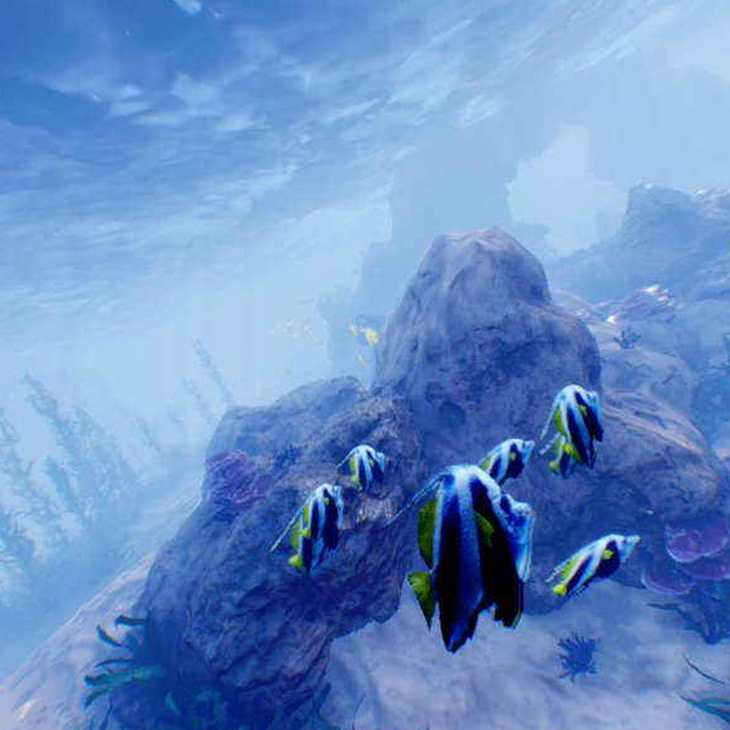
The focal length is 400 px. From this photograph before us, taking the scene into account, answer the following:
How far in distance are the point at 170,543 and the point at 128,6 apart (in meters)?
10.9

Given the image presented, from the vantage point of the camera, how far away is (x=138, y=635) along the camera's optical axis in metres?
6.39

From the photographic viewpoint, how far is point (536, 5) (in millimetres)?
15616

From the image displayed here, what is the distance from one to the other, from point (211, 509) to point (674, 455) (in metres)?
7.77

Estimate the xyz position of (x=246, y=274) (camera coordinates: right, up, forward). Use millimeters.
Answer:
(-13468, 10403, 45910)

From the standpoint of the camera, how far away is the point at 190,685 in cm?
524

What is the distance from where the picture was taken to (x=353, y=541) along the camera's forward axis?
4433 mm

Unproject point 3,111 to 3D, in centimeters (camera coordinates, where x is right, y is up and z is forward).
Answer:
(-855, 600, 955)

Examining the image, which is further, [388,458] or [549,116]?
[549,116]

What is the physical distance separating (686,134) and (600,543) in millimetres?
38735

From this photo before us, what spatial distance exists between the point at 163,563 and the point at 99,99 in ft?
37.5

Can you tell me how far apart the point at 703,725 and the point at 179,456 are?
2693 cm

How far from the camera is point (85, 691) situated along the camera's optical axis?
256 inches

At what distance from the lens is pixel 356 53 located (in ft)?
44.1

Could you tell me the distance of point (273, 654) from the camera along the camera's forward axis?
477 centimetres

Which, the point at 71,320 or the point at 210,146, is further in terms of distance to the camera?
the point at 71,320

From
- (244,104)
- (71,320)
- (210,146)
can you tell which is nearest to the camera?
(244,104)

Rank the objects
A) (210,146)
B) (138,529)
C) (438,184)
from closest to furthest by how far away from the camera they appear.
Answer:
1. (210,146)
2. (138,529)
3. (438,184)

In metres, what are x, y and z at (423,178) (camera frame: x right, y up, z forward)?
(4.21, 13.47, 28.45)

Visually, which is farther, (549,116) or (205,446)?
(549,116)

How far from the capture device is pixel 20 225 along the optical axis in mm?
14766

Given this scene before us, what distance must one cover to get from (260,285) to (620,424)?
5976 centimetres

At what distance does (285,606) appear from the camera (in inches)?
188
